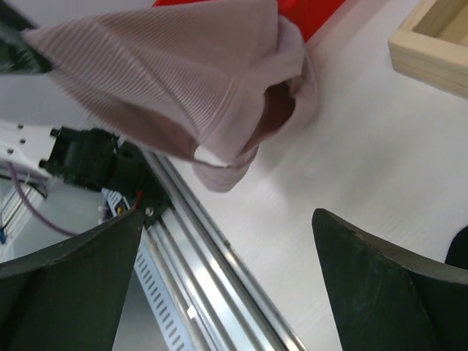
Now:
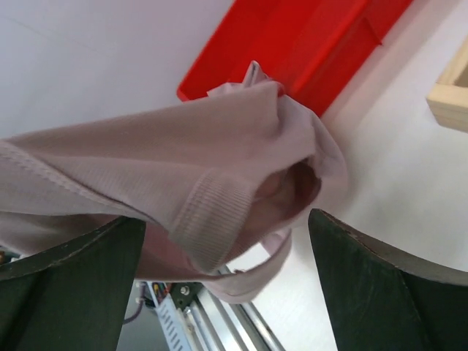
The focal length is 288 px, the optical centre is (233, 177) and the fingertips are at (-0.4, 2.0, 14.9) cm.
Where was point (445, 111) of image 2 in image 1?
[401, 55]
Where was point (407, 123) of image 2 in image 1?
[369, 65]
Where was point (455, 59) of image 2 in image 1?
[418, 7]
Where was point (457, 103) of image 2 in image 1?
[411, 47]
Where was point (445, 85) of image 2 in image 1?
[406, 30]
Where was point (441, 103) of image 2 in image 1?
[399, 47]
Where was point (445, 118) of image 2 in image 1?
[400, 62]
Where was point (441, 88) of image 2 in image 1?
[402, 33]
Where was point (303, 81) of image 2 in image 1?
[294, 0]
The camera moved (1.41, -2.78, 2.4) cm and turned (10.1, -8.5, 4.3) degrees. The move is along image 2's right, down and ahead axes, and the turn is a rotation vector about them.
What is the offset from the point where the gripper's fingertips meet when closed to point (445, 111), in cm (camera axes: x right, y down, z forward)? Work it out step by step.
Match in image 1: (401, 55)
Lens distortion: small
Corrected for the turn = (401, 55) rotated by (-10.1, 8.5, -4.3) degrees = (442, 88)
Parallax in y = 88 − 111 = -23 px
Pixels from centre = 88 − 177 = -89 px
Depth = (focal length × move down − pixels from centre × move ahead) / parallax = (288 × (-2.78) − (-89) × 2.4) / (-23) = (-800.64 − (-213.6)) / (-23) = -587.04 / (-23) = 25.5 cm
Right of the camera ≈ 19.1 cm
Down from the camera ≈ -6.0 cm
Offset = (right, down, depth) − fingertips = (19.1, -6.0, 25.5) − (-0.4, 2.0, 14.9) = (19.5, -8.0, 10.6) cm
Between the fingers? no
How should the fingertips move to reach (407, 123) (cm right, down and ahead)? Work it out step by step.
Match in image 1: (369, 65)
Lens distortion: small
Corrected for the turn = (369, 65) rotated by (-10.1, 8.5, -4.3) degrees = (408, 102)
Parallax in y = 102 − 123 = -21 px
Pixels from centre = 102 − 177 = -75 px
Depth = (focal length × move down − pixels from centre × move ahead) / parallax = (288 × (-2.78) − (-75) × 2.4) / (-21) = (-800.64 − (-180)) / (-21) = -620.64 / (-21) = 29.6 cm
Right of the camera ≈ 18.1 cm
Down from the camera ≈ -5.7 cm
Offset = (right, down, depth) − fingertips = (18.1, -5.7, 29.6) − (-0.4, 2.0, 14.9) = (18.5, -7.7, 14.7) cm
Between the fingers? no
